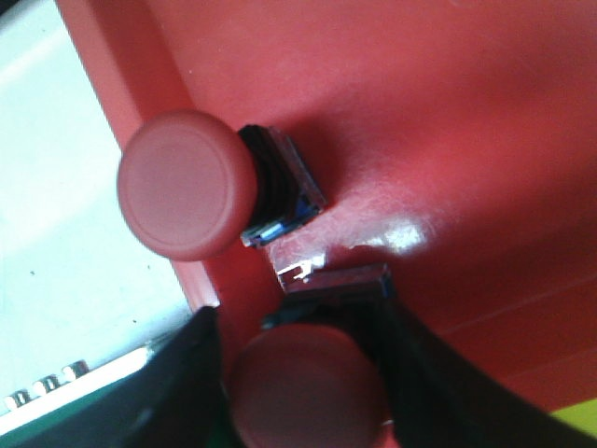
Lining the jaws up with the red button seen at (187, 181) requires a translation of 1.2 in left and 1.5 in up.
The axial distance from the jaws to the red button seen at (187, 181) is 0.5 in.
